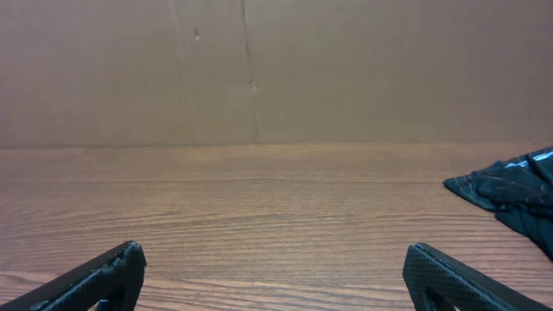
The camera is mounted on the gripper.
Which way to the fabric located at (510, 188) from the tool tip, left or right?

The fabric located at (510, 188)? right.

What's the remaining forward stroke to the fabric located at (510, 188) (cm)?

Approx. 26.3 centimetres.

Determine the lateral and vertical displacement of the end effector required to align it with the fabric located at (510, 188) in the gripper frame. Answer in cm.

Move 32.8 centimetres right and 13.3 centimetres down.

